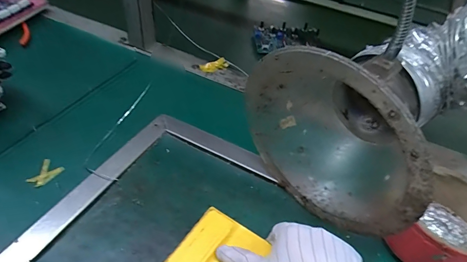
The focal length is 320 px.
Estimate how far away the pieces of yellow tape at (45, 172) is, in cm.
41.5
